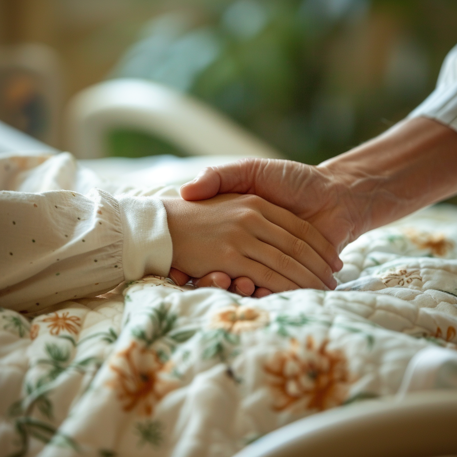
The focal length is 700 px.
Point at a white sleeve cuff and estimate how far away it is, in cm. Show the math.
Pixel: (145, 237)
Edges: (139, 197), (149, 273)
Apparent size = √((149 − 139)² + (273 − 197)²) = 77 px
Actual size ≈ 7.5 cm
Distance from the camera = focal length × actual size ÷ apparent size = 700 × 7.5 ÷ 77 = 68.2 cm
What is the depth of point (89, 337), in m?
0.584
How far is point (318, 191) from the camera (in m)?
0.777
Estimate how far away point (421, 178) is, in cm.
85.1
